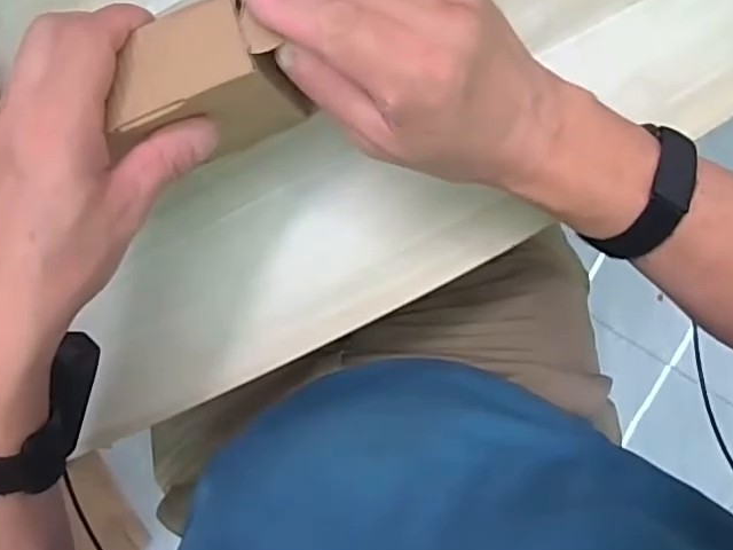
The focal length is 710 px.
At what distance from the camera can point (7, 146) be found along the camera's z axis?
0.251m

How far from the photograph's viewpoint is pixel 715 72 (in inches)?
16.19

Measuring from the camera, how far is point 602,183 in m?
0.302

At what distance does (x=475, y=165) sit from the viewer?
0.293m

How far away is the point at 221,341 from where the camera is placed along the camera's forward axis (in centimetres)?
42.0

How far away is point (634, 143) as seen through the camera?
304mm

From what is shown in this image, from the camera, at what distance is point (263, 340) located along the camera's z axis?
16.54 inches

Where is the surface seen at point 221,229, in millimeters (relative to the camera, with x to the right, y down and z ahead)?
(-86, -26, 412)

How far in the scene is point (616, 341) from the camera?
4.181ft

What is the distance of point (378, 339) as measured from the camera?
21.46 inches
